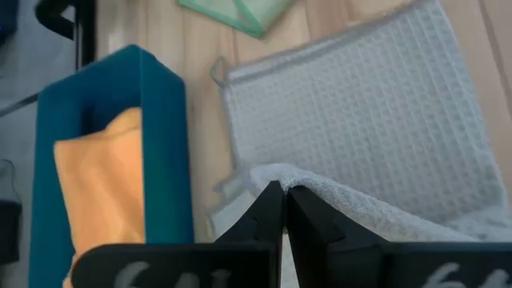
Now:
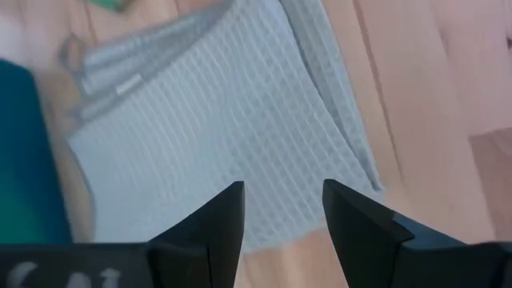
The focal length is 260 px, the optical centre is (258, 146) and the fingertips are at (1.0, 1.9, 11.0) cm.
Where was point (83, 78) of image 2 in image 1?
[225, 89]
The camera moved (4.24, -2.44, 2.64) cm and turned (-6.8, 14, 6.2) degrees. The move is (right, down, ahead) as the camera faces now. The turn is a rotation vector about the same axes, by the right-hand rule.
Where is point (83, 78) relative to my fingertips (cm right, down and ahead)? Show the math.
Same point in image 1: (225, 89)
Lens distortion: small
With the camera's turn undone = (225, 89) rotated by (6.8, -14, -6.2) degrees = (146, 58)
Shift in x = 146 - 83 = 63 px
Pixels from centre = 146 - 258 = -112 px
Depth = (focal length × move right - pixels from centre × move ahead) / shift = (260 × 4.24 - (-112) × 2.64) / 63 = (1102.4 - (-295.68)) / 63 = 1398.08 / 63 = 22.2 cm
Right of the camera ≈ -15.1 cm
Down from the camera ≈ -5.9 cm
From the fingertips = (right, down, depth) - fingertips = (-15.1, -5.9, 22.2) - (1.0, 1.9, 11.0) = (-16.1, -7.8, 11.2) cm
If I closed now, would that point be between the fingertips? no
